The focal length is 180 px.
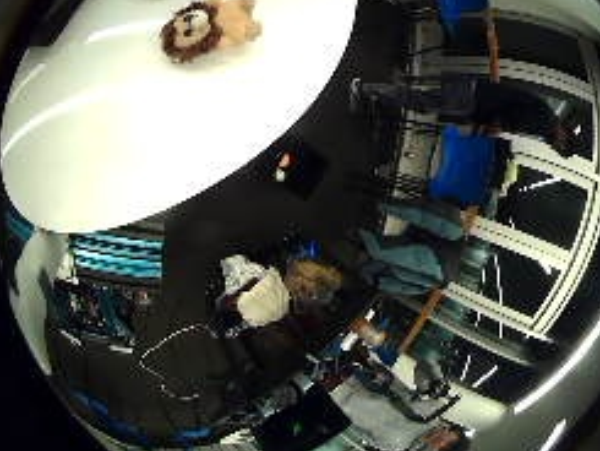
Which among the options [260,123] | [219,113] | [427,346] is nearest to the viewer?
[219,113]

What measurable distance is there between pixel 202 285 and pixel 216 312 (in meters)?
0.216

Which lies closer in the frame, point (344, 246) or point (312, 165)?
point (312, 165)

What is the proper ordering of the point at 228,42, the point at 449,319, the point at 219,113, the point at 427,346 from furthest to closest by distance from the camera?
the point at 427,346 → the point at 449,319 → the point at 219,113 → the point at 228,42

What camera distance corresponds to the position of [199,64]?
211 millimetres

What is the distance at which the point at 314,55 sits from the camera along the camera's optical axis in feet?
0.961

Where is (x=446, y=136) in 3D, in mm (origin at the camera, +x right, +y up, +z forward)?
(927, 544, 851)

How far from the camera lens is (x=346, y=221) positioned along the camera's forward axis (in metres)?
1.800

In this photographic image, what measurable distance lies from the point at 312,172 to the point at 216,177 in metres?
0.855

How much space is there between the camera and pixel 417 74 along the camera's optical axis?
154.4 cm

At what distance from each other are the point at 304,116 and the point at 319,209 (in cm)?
73.8

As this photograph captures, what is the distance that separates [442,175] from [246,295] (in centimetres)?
140.9

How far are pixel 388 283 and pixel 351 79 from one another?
5.347 feet

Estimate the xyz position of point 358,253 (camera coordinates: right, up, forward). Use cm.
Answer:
(70.0, -35.4, 217.2)

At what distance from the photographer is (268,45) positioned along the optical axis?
242mm

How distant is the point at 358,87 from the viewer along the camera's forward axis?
3.999 feet

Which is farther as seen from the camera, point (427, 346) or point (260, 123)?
point (427, 346)

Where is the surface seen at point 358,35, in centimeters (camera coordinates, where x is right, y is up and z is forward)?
(45.5, 162.7, 101.4)

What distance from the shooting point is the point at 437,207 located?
0.983 meters

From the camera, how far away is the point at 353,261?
2.173 meters

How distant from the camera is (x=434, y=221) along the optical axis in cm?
96.0

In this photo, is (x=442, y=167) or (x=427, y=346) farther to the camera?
(x=427, y=346)

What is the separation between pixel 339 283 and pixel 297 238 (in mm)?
511
